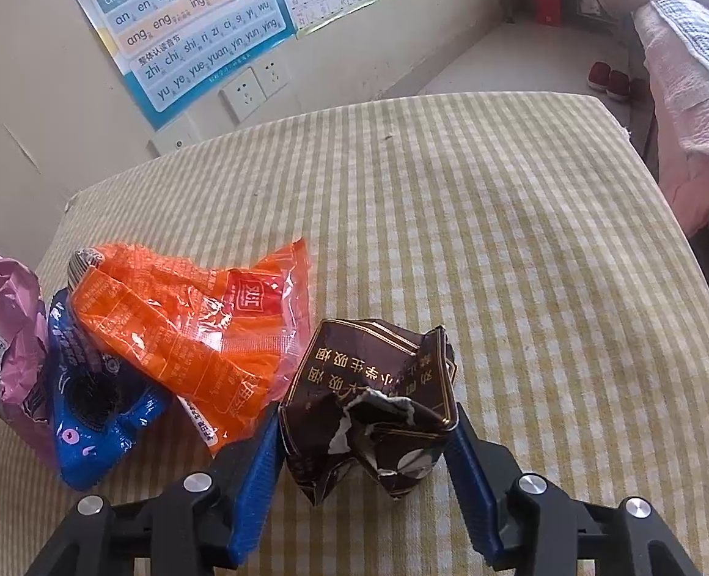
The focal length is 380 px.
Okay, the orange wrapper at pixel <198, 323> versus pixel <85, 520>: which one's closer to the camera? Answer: pixel <85, 520>
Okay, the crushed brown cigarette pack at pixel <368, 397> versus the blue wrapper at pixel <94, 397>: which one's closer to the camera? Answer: the crushed brown cigarette pack
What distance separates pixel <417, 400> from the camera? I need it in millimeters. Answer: 99mm
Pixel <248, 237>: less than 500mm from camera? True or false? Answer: true
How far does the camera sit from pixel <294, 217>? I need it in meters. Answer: 0.213m
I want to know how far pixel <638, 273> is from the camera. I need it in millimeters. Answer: 139mm
